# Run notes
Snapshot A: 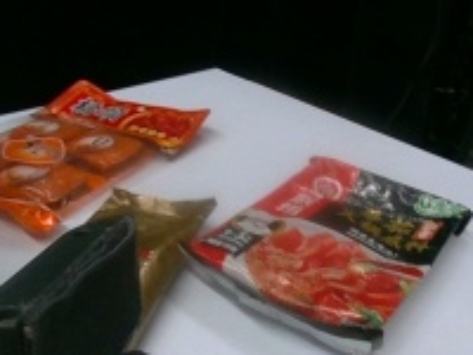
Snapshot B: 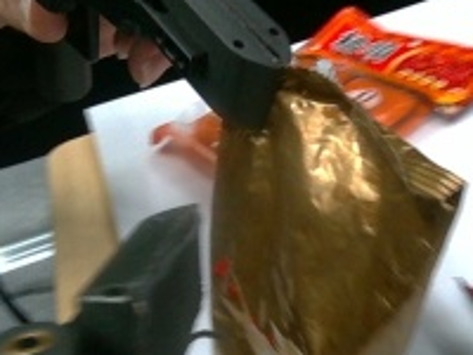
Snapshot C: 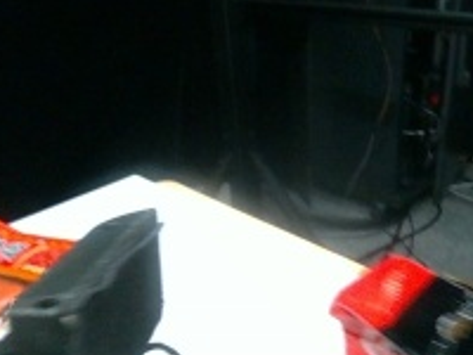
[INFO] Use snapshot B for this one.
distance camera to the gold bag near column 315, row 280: 108 millimeters.
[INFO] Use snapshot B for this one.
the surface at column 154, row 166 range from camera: 426 millimeters.
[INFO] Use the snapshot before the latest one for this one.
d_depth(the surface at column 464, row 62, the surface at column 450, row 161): 69 millimeters.
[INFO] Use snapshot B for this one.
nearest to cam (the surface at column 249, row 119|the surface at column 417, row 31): The surface at column 249, row 119.
